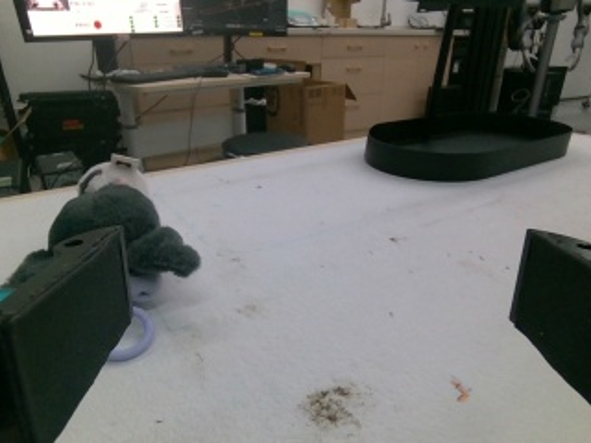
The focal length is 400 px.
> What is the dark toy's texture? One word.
Fuzzy
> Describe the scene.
Two dark gripper fingers reach over a white table with some dirty marks on it. A dark fuzzy plush toy and a pale purple ring are on the left, and a black oval tray sits toward the back right. Behind the table are a desk with screens, a cardboard box and wooden cabinets.
> How long would a straight line from the point at pixel (x=108, y=211) to pixel (x=549, y=395) be, in centimetres?
22.5
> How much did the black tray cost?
Can't tell from the photo.
> What's the as-the-crow-flies distance from pixel (x=580, y=203) to pixel (x=250, y=91), in centimetres?
200.0
